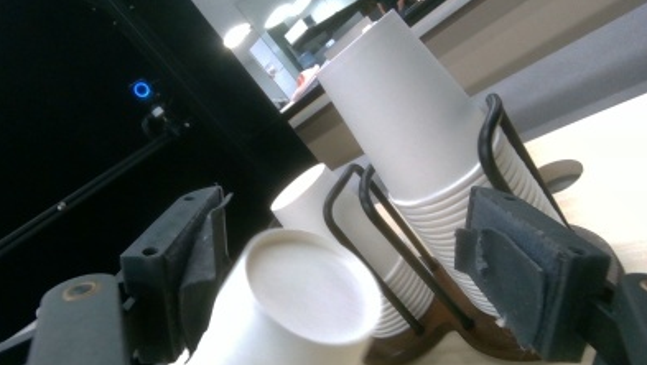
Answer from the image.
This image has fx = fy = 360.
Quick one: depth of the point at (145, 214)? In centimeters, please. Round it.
136 centimeters.

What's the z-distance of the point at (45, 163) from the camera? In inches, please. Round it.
45 inches.

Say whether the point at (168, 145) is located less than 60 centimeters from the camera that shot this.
No.

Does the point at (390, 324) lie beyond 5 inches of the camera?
Yes.

